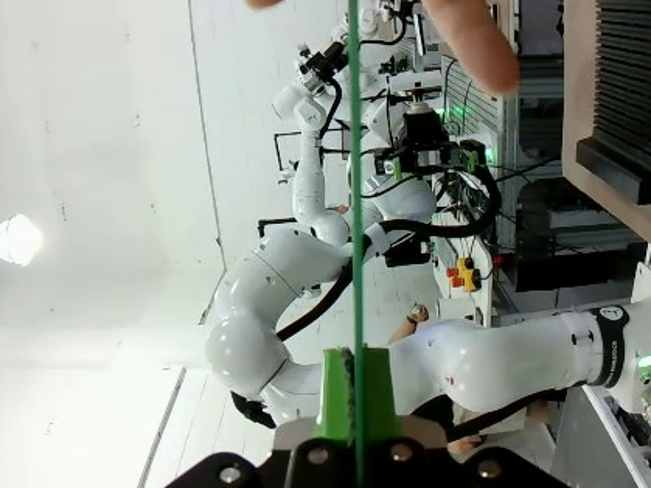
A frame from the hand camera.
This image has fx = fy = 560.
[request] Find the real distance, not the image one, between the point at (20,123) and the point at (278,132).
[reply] Straight-line distance, the point at (20,123) to the point at (278,132): 258 centimetres.
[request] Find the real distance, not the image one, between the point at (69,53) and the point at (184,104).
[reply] Straight-line distance, the point at (69,53) to the point at (184,104): 122 centimetres.
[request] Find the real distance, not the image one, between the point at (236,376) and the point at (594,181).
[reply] Straight-line distance, the point at (236,376) to the point at (594,181): 60 centimetres.
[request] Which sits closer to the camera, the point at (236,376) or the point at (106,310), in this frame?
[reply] Comparing how far the point at (236,376) and the point at (106,310) are from the camera, the nearer is the point at (236,376).
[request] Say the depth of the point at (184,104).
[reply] The camera sees the point at (184,104) at a depth of 494 centimetres.
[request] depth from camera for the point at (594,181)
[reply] The camera sees the point at (594,181) at a depth of 76 centimetres.
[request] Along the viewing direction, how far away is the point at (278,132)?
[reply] From the lens, the point at (278,132) is about 499 centimetres away.
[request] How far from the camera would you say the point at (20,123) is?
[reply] The camera depth at the point at (20,123) is 484 centimetres.
